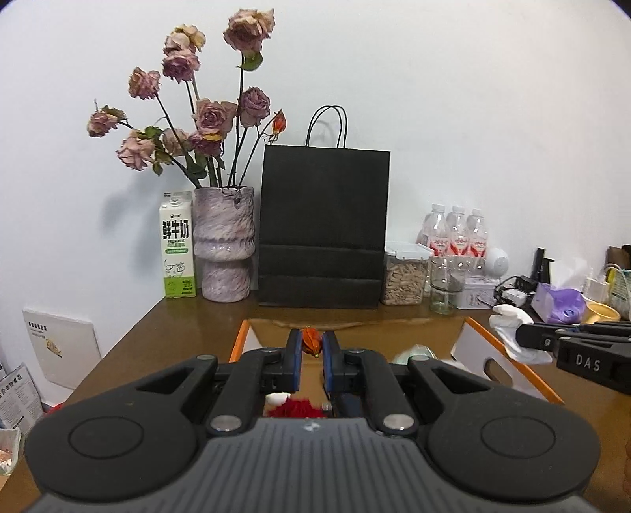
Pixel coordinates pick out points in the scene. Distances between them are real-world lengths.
- Tell me the distance between pixel (273, 286) and pixel (455, 154).
- 55.5 centimeters
- Tell me the distance between pixel (302, 232) and pixel (105, 307).
- 64.9 centimeters
- Tell me the distance between pixel (116, 239) and pixel (359, 15).
- 88.2 centimeters
- Please tell me the depth of pixel (265, 19) as seen from the camera.
- 31.6 centimeters
